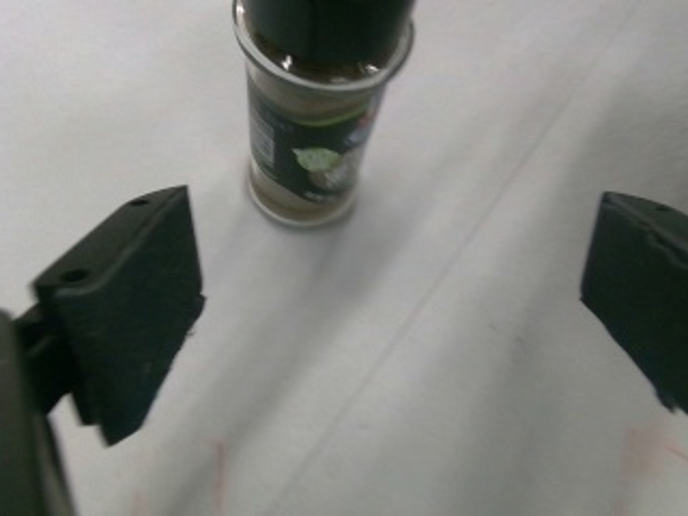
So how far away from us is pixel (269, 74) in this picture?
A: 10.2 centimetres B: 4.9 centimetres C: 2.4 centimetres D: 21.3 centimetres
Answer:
A
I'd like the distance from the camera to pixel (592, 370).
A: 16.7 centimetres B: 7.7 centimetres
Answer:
A
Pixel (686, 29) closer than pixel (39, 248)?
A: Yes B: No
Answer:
B
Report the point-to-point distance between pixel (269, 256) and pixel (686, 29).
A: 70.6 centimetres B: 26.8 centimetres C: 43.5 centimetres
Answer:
B
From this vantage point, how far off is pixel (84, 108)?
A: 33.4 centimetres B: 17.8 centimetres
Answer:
B
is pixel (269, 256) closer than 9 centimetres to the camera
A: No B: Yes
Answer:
A
